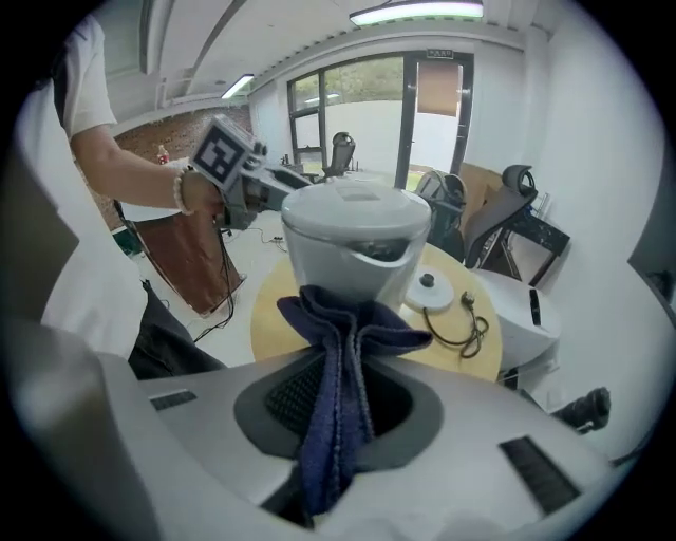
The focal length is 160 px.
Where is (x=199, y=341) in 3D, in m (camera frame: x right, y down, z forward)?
(-1.029, 0.550, 0.866)

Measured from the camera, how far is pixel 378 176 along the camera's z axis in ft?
7.866

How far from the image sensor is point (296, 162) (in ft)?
11.170

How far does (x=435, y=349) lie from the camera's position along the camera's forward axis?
0.814 feet

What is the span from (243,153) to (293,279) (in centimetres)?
29.1

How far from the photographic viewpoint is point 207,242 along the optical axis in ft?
2.544

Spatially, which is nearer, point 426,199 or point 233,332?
point 426,199

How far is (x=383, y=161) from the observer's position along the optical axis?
2.337 m

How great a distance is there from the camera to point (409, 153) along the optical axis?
202.1cm

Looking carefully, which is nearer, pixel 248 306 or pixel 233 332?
pixel 233 332

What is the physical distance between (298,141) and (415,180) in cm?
274.8

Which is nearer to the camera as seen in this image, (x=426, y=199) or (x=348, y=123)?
(x=426, y=199)

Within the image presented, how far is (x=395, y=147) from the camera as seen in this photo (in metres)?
2.095

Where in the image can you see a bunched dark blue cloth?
(353, 317)

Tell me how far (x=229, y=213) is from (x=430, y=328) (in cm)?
40.1

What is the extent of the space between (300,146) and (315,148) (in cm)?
49.2

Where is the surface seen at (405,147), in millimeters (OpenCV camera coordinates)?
(997, -1829, 1994)

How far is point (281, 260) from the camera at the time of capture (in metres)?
0.441
